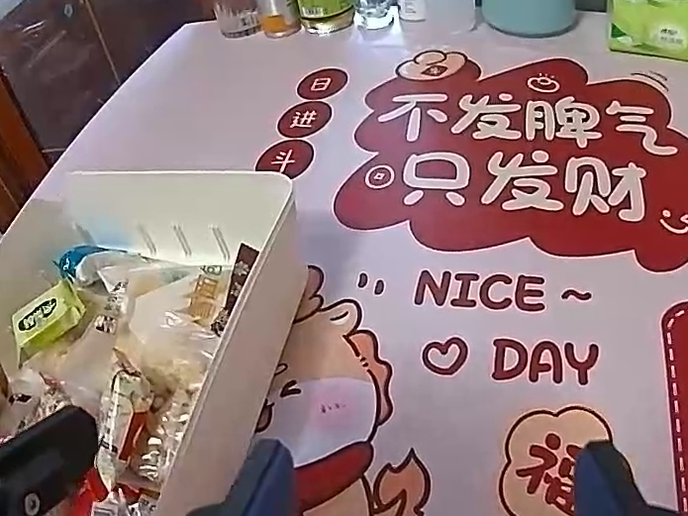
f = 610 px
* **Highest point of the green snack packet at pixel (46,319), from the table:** 54 mm
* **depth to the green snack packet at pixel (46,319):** 379 mm
